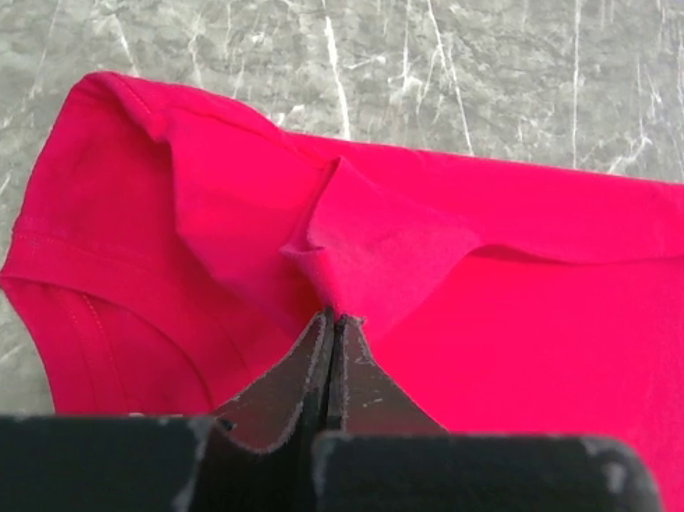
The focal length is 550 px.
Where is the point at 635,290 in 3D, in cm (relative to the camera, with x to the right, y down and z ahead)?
(27.3, 3.2, 49.5)

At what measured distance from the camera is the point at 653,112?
578 mm

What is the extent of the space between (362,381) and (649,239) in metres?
0.515

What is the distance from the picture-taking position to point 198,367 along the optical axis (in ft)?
0.844

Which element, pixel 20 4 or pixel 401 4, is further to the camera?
pixel 401 4

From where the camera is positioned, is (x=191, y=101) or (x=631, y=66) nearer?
(x=191, y=101)

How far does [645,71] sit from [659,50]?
0.054 meters

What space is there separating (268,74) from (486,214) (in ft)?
0.589

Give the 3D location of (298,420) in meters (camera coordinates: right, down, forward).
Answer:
(-0.006, 0.023, 0.078)

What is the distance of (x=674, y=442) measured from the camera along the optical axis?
1.634 feet

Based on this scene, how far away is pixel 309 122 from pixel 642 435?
0.400 m

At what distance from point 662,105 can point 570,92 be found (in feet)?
0.599

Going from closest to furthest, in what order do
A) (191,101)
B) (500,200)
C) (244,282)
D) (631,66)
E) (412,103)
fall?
(244,282), (191,101), (412,103), (500,200), (631,66)

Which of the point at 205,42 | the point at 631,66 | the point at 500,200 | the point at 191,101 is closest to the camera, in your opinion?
the point at 191,101

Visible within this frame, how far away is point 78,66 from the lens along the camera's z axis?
0.255 m

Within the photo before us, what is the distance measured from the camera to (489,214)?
391mm

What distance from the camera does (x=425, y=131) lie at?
1.234 feet

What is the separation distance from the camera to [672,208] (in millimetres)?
547

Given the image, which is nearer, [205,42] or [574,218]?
[205,42]

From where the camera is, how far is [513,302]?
0.396 metres

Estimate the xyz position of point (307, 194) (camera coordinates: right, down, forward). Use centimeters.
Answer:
(-1.8, -3.2, 28.6)

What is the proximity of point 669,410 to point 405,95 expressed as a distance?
1.284 ft

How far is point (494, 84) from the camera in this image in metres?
0.427
